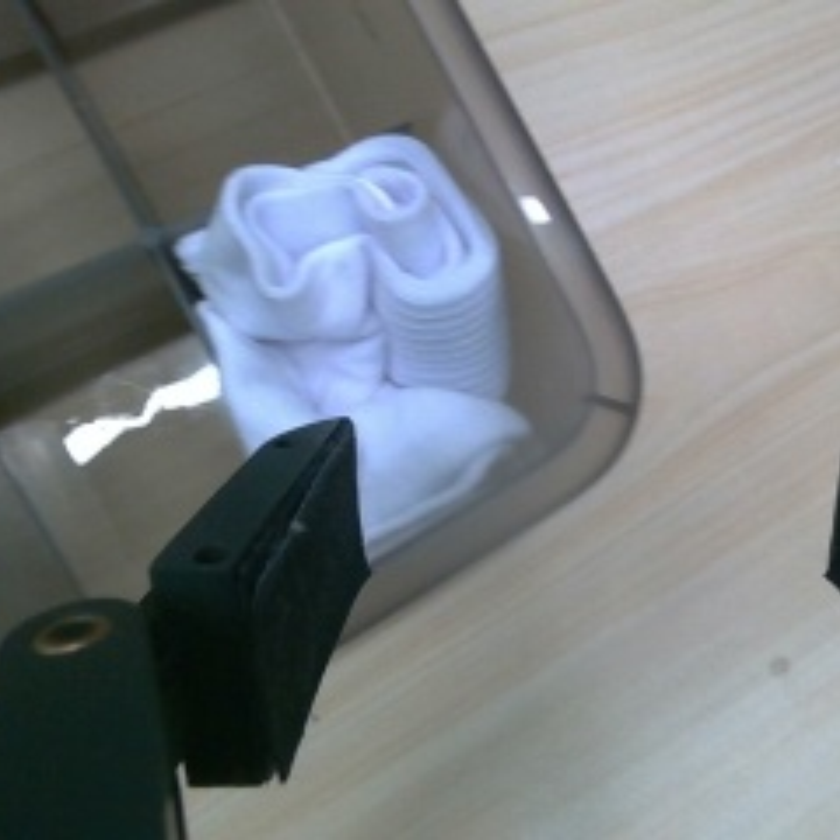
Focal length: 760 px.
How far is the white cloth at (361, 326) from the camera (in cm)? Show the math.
Physical span ≈ 7.0 cm
Edge pixels: (310, 168), (424, 518)
Apparent span = √((424 − 310)² + (518 − 168)²) = 368 px
Distance = focal length × physical span / apparent span = 760 × 7.0 / 368 = 14.5 cm
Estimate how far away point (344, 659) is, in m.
0.198
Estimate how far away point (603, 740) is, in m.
0.214
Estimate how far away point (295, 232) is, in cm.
14.4
